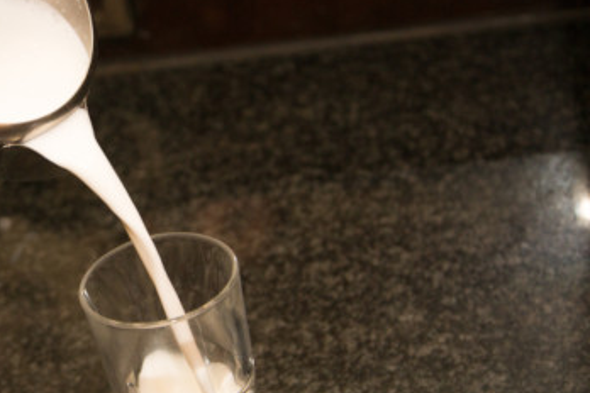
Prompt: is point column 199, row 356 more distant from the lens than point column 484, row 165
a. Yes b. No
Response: b. No

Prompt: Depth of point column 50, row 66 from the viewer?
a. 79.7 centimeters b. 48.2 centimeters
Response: a. 79.7 centimeters

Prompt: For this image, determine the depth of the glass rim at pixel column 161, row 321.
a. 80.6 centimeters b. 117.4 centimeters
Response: a. 80.6 centimeters

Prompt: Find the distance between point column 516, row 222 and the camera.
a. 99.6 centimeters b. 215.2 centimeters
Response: a. 99.6 centimeters

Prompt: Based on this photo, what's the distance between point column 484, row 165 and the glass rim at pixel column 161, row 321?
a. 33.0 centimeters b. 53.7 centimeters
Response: a. 33.0 centimeters

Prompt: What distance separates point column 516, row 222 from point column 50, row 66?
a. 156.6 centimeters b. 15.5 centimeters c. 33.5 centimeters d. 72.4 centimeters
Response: c. 33.5 centimeters

